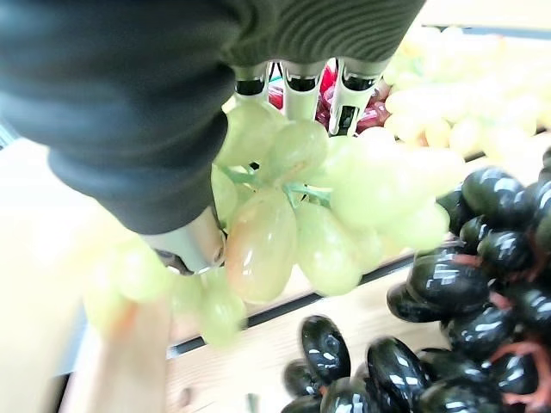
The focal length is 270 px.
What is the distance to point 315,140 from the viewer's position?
0.10 m

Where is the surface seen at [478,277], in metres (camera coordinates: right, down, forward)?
(0.094, 0.025, 0.119)

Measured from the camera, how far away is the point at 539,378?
102mm

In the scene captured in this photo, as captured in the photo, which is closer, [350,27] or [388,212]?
[350,27]

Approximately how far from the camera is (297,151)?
0.10 m

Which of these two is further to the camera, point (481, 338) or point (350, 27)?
point (481, 338)

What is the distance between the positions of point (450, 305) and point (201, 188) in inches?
4.74

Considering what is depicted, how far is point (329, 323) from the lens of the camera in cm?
15.2

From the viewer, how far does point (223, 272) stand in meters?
0.12

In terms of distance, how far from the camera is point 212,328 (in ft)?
0.40

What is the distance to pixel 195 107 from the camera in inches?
1.97

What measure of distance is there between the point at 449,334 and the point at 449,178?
70 millimetres

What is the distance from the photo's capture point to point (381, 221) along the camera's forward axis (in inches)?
3.91

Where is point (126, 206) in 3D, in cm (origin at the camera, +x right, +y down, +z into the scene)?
(-3.0, -0.3, 6.0)

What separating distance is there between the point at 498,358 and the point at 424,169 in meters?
0.08

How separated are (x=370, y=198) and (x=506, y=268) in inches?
3.03

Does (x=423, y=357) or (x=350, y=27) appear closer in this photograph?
(x=350, y=27)

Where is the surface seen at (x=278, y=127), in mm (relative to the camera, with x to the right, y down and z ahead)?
(7, -39, 114)

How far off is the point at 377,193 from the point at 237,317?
0.08 metres

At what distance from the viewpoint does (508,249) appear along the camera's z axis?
0.388ft
